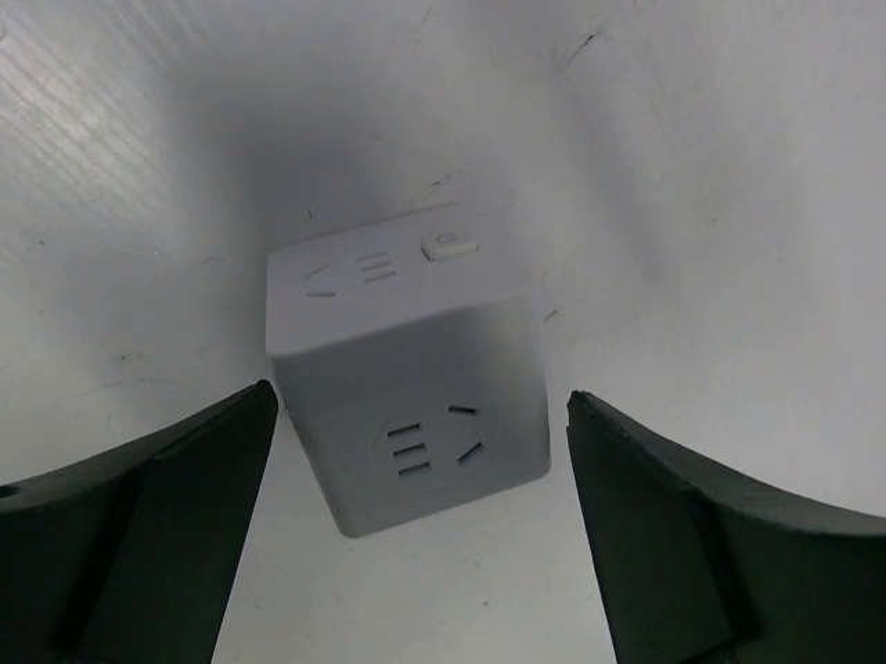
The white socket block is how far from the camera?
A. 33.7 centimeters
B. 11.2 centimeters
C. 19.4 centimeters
B
